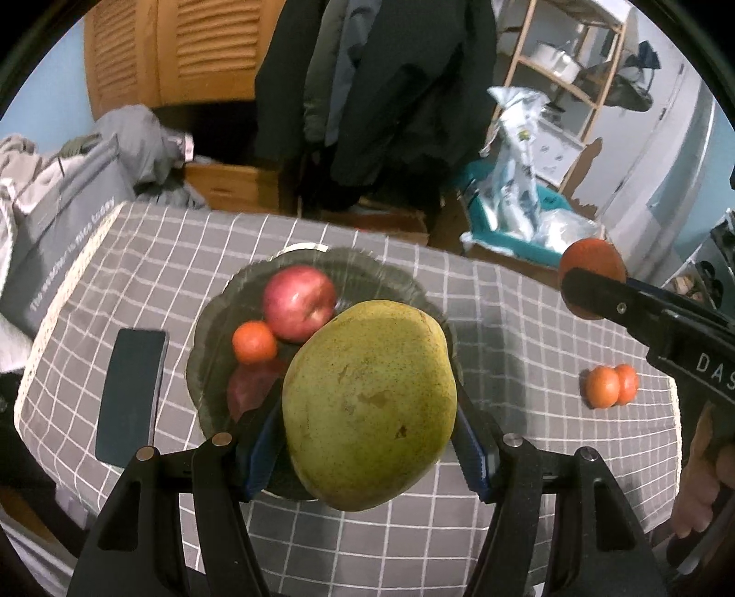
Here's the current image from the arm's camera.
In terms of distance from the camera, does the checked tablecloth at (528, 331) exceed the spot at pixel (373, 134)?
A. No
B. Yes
A. No

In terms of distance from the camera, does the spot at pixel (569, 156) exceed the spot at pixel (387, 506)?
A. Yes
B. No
A. Yes

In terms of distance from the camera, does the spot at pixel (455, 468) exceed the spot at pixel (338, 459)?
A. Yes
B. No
A. Yes

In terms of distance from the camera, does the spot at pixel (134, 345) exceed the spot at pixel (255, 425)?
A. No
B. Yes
B. Yes

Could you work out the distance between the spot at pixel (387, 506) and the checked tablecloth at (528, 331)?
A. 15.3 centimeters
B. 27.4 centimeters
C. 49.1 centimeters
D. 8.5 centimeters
B. 27.4 centimeters

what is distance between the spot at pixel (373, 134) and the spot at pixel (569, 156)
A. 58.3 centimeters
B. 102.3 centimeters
A. 58.3 centimeters

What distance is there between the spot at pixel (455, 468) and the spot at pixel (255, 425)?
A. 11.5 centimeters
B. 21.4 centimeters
B. 21.4 centimeters

